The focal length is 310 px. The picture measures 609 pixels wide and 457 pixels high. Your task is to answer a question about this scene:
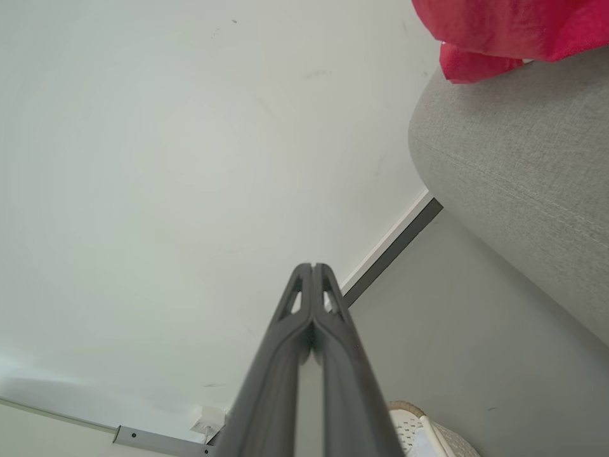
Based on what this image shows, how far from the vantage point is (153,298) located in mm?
792

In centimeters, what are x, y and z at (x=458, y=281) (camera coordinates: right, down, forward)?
(31.8, 10.9, 62.4)

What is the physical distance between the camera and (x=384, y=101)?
64.2 centimetres

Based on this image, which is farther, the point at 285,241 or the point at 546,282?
the point at 285,241

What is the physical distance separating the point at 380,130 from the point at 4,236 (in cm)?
85.3

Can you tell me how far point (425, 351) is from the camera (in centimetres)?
60.0

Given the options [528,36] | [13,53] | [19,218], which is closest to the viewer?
[528,36]

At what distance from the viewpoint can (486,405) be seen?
0.455 meters

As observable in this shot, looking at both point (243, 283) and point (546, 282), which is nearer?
point (546, 282)

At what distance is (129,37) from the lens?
0.547 m

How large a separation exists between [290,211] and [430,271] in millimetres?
351

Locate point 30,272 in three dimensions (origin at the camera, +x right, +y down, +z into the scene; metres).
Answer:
(-0.646, 0.103, 0.722)

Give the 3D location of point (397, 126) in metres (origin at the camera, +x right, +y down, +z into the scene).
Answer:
(0.196, -0.216, 0.668)

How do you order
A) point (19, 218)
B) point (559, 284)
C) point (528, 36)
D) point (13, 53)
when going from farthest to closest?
point (19, 218), point (13, 53), point (559, 284), point (528, 36)

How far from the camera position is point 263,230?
2.431 ft

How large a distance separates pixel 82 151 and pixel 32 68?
0.501 feet

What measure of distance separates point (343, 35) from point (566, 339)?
24.40 inches

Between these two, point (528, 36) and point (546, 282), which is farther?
point (546, 282)

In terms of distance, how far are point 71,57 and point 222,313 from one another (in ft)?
2.060

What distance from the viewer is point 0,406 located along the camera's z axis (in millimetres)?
725

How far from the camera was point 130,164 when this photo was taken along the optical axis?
640 millimetres

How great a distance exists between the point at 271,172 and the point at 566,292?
56.1 cm

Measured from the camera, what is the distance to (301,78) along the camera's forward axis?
605 mm
